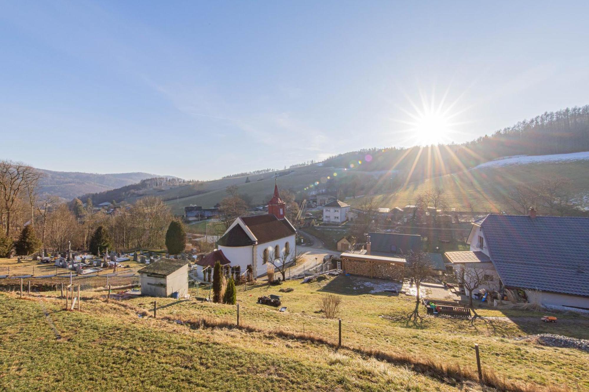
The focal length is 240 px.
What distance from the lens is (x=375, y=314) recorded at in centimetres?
1442

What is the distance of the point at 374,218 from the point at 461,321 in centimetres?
4355

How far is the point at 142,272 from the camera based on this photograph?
53.1 ft

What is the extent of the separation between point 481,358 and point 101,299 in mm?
17595

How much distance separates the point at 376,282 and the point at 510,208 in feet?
138

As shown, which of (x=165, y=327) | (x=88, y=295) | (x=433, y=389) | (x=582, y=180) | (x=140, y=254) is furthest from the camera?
(x=582, y=180)

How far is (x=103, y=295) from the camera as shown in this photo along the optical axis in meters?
14.7

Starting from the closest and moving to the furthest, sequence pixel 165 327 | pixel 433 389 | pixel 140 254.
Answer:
pixel 433 389, pixel 165 327, pixel 140 254

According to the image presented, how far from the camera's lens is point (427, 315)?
1427 cm

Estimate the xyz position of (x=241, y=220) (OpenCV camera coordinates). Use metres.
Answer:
(-6.04, 2.77, 27.69)

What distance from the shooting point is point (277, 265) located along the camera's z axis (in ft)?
102

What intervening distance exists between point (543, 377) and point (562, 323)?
8.74 metres

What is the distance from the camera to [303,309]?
1515cm

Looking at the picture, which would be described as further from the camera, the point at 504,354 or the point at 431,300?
the point at 431,300

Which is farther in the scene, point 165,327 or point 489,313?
point 489,313

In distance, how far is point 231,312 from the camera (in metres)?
12.3

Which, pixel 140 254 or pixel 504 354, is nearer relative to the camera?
pixel 504 354

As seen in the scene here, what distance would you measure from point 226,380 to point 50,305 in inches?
421

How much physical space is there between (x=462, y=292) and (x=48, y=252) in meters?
50.0

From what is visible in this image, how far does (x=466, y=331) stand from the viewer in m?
11.7

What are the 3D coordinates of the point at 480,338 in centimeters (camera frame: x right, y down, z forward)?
(812, 623, 1052)

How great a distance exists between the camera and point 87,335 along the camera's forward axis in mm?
8469

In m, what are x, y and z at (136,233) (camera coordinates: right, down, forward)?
(-29.21, 6.87, 44.66)
